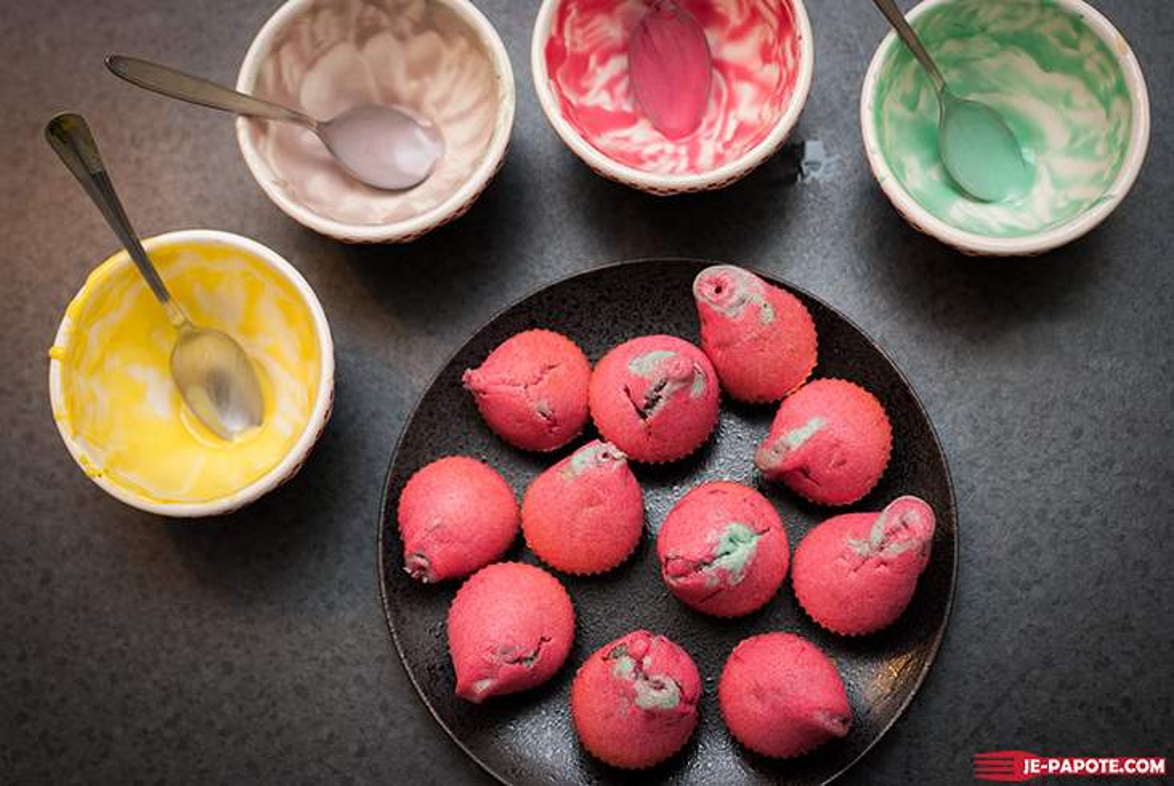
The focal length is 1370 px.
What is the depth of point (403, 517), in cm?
62.3
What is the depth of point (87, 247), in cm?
69.9
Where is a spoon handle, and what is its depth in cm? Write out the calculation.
Location: (105, 198)
Opposite edges: (56, 116), (182, 326)
Span in pixels = √((182 - 56)² + (326 - 116)²) = 245 px
Physical span ≈ 10.6 cm
Distance = focal length · physical span / span in pixels = 1370 · 10.6 / 245 = 59.3 cm
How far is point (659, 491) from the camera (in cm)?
64.0
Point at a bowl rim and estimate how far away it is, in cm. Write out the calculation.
Location: (315, 409)
Opposite edges: (154, 512), (263, 246)
Span in pixels = √((263 - 154)² + (512 - 246)²) = 287 px
Physical span ≈ 12.8 cm
Distance = focal length · physical span / span in pixels = 1370 · 12.8 / 287 = 61.1 cm
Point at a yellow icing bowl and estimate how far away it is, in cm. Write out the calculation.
Location: (146, 398)
Opposite edges: (82, 465), (303, 279)
Span in pixels = √((303 - 82)² + (465 - 279)²) = 289 px
Physical span ≈ 13.5 cm
Distance = focal length · physical span / span in pixels = 1370 · 13.5 / 289 = 64.0 cm
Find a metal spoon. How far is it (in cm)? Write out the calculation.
Location: (344, 135)
Opposite edges: (106, 61), (437, 161)
Span in pixels = √((437 - 106)² + (161 - 61)²) = 346 px
Physical span ≈ 16.8 cm
Distance = focal length · physical span / span in pixels = 1370 · 16.8 / 346 = 66.5 cm
